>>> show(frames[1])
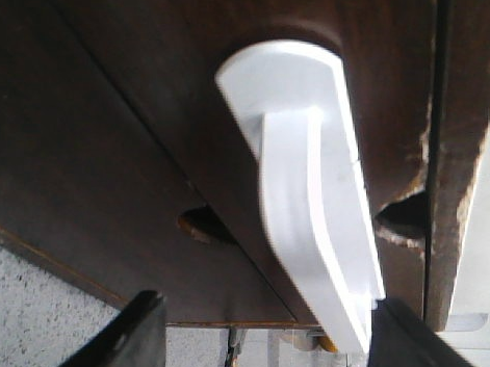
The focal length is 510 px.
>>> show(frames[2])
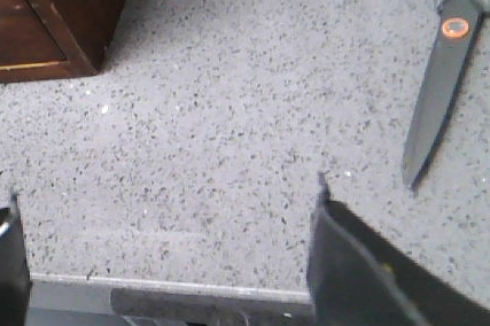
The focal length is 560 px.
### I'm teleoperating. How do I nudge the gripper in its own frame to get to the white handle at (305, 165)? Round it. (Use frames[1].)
0.01 meters to the right, 0.03 meters up, 0.02 meters forward

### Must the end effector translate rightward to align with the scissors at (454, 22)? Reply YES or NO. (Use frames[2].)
YES

